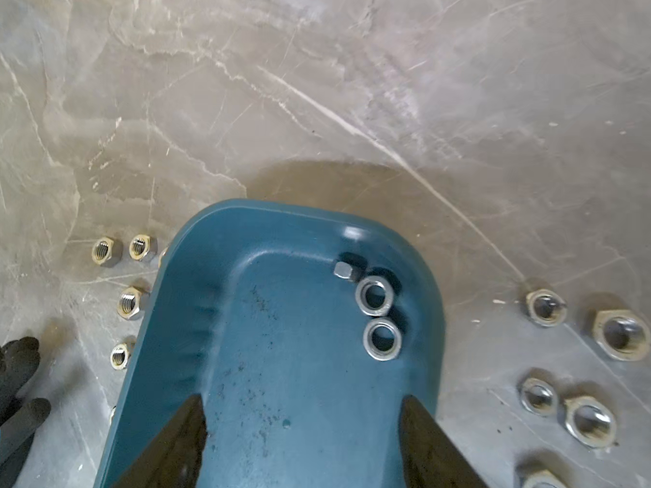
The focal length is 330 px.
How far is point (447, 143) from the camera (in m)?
0.23
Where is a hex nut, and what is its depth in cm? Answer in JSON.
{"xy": [593, 427], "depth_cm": 16.7}
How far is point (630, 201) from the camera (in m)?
0.19
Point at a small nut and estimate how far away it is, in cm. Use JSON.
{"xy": [545, 304], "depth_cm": 18.6}
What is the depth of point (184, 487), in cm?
8.0
